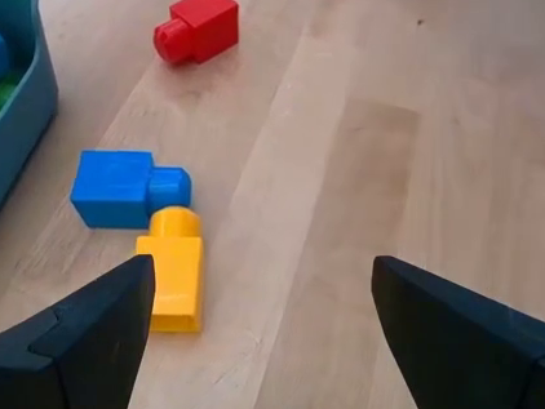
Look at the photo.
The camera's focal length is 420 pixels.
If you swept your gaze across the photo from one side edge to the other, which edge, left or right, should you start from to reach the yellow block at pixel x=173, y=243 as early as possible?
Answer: left
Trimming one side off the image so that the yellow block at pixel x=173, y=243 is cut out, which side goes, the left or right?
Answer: left
